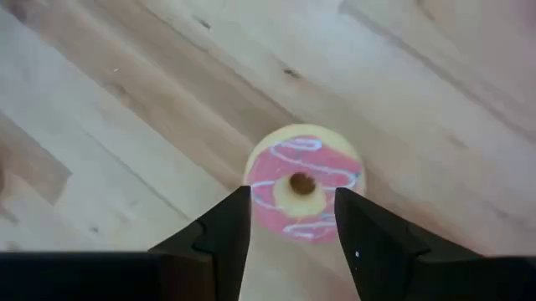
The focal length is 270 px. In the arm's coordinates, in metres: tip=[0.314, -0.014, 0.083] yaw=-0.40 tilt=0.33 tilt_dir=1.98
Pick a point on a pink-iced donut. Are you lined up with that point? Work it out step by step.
Pink-iced donut: pixel (303, 186)
Where the gripper would land: (310, 167)
Error right in the image ≈ -0.006 m
Error up in the image ≈ -0.014 m
Image right, in the arm's axes = (cos(yaw), sin(yaw)) = (cos(-0.40), sin(-0.40)) = (0.921, -0.389)
Image up, in the arm's axes = (-sin(yaw), cos(yaw)) = (0.389, 0.921)
Move = error right × image right + error up × image up = -0.006 × (0.921, -0.389) + (-0.014) × (0.389, 0.921) = (-0.011, -0.011) m
New position = tip + move = (0.314, -0.014) + (-0.011, -0.011) = (0.303, -0.025) m
Distance to move = √((-0.011)² + (-0.011)²) = 0.016 m
Lined up (within 0.02 m)? 0.016 < 0.02, so yes
